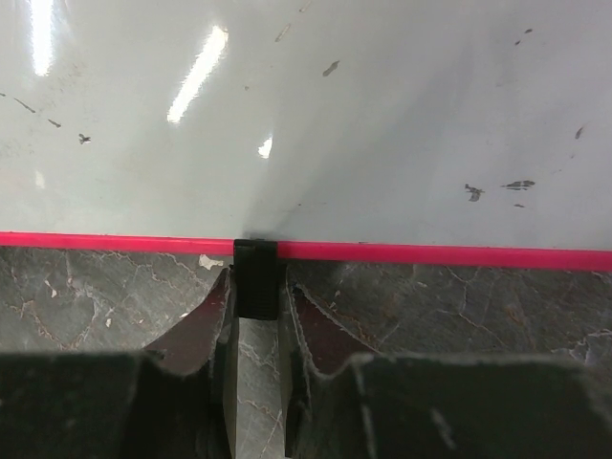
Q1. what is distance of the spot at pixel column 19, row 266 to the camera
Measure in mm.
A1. From the look of it, the spot at pixel column 19, row 266 is 177 millimeters from the camera.

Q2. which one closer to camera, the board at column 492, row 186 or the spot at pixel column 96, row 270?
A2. Between the board at column 492, row 186 and the spot at pixel column 96, row 270, the one that comes first in depth is the board at column 492, row 186.

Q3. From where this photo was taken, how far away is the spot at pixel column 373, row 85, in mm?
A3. The spot at pixel column 373, row 85 is at a depth of 111 millimeters.

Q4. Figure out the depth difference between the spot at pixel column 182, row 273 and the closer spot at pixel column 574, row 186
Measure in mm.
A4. Subtracting the depth of the spot at pixel column 574, row 186 from that of the spot at pixel column 182, row 273 gives 47 millimeters.

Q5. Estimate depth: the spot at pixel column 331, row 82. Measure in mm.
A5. The camera is separated from the spot at pixel column 331, row 82 by 112 millimeters.

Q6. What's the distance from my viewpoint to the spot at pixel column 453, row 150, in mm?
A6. The z-distance from the camera to the spot at pixel column 453, row 150 is 116 millimeters.

